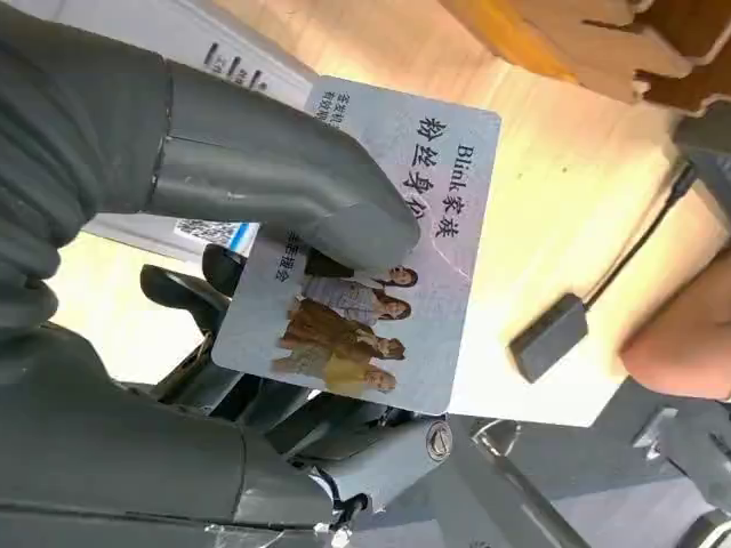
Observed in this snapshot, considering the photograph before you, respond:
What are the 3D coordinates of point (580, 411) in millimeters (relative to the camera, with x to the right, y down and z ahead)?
(255, 163, 564)

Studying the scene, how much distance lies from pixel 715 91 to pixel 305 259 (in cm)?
16.5

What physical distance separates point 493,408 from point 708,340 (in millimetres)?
238

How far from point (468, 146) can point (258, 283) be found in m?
0.065

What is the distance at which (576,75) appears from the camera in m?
0.206

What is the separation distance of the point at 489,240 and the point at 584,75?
148 mm

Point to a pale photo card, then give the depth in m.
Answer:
(423, 325), 0.118 m

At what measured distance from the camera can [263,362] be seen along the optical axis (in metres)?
0.118

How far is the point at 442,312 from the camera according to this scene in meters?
0.118

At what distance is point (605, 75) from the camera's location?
18.8cm

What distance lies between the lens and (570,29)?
168mm

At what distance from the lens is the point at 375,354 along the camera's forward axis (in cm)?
11.7

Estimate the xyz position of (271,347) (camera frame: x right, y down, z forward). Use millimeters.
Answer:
(-22, 17, 119)

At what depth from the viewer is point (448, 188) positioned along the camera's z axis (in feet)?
0.416

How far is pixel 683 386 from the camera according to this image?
48.7cm

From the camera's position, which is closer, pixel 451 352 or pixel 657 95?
pixel 451 352
